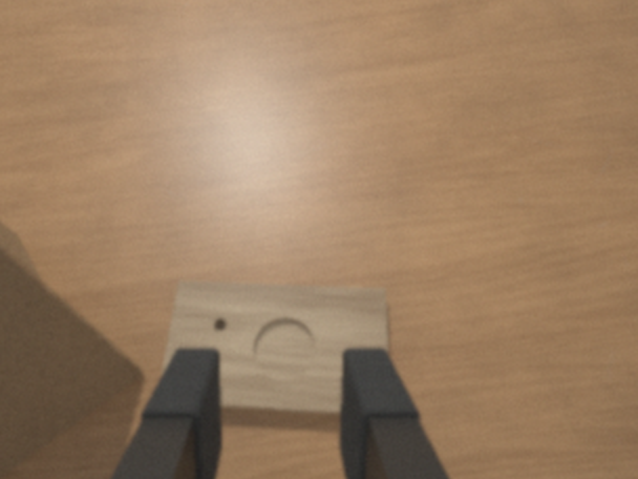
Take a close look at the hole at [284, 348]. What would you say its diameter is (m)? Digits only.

0.033

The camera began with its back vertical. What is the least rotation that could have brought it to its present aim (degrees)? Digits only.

64

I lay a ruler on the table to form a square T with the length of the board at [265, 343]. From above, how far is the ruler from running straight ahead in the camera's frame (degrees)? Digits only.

2

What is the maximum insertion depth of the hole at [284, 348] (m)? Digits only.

0.004

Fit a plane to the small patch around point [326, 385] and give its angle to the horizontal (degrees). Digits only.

0

